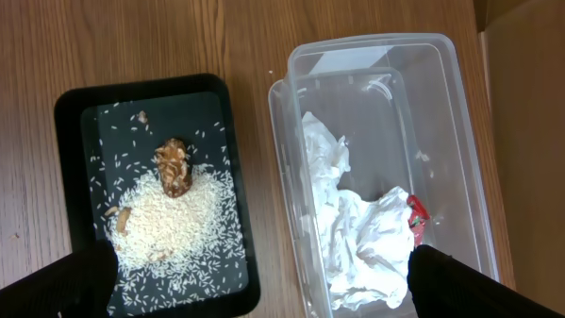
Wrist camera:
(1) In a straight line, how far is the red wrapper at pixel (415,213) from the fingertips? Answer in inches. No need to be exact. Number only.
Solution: 13
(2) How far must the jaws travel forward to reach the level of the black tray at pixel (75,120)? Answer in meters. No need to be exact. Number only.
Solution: 0.26
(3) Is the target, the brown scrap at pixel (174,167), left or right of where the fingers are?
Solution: left
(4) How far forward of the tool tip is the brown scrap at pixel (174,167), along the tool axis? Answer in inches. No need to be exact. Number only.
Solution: 9
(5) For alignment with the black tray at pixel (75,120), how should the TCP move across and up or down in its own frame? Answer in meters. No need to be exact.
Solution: 0.22 to the left / 0.05 down
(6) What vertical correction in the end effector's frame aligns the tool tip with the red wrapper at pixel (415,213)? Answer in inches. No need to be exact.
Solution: 6 down
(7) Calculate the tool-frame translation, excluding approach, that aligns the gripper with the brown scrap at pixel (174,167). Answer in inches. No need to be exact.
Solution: 4 to the left / 4 down
